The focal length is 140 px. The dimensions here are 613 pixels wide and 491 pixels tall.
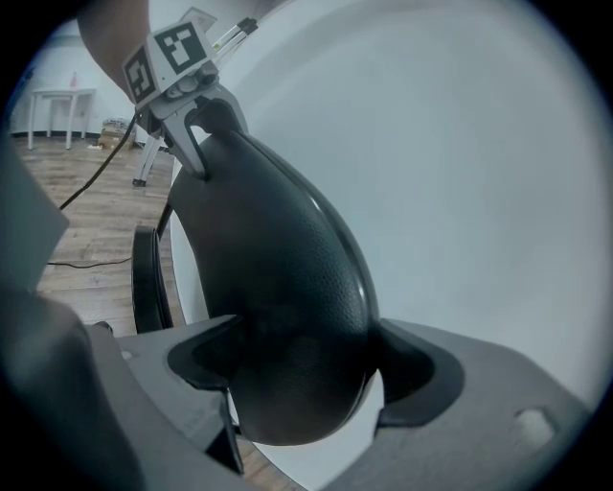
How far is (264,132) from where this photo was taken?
21.6cm

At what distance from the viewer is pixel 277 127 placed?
206mm

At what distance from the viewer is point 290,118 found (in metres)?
0.197

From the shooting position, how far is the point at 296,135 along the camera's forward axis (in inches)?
7.49

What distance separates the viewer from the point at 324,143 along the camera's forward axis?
6.80 inches

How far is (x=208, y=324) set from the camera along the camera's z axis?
74 mm
